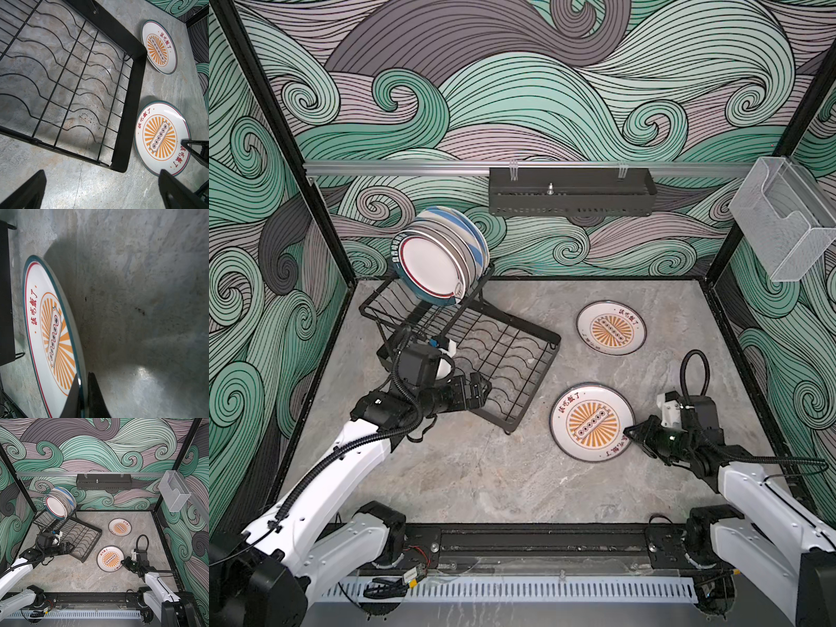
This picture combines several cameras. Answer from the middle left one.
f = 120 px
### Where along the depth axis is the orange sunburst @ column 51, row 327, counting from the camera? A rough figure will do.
approx. 0.16 m

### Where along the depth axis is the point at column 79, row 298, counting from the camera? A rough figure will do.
approx. 0.14 m

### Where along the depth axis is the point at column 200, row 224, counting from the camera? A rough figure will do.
approx. 0.08 m

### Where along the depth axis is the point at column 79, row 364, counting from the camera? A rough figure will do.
approx. 0.07 m

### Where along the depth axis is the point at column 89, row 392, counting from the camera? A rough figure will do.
approx. 0.07 m

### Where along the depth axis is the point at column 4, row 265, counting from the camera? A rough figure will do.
approx. 0.19 m

